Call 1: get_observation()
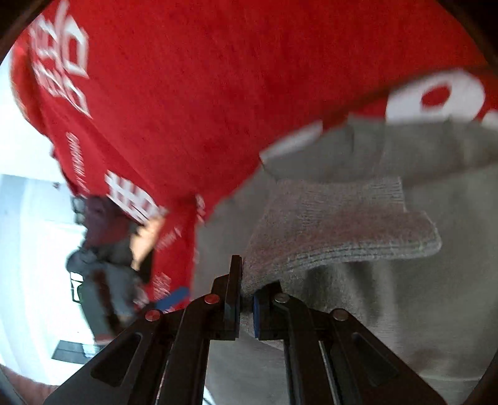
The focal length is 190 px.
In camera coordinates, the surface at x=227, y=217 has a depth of 26 centimetres.
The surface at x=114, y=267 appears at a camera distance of 67 centimetres.
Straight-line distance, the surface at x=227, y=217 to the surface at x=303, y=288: 17 centimetres.
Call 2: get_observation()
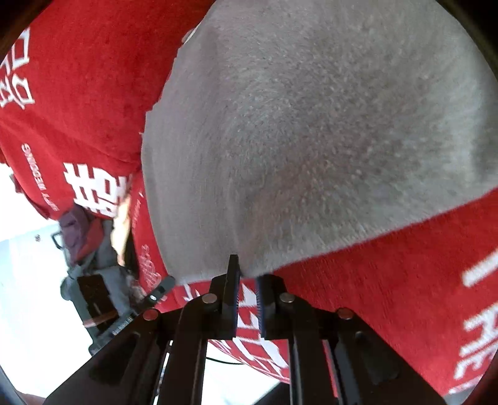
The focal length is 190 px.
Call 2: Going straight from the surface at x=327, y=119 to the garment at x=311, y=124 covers 1 centimetre.
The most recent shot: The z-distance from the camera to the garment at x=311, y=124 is 8 centimetres.
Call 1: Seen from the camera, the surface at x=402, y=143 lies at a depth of 11 centimetres.
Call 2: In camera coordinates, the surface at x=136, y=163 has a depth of 47 centimetres.
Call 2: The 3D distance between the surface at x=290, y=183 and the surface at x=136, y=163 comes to 51 centimetres.
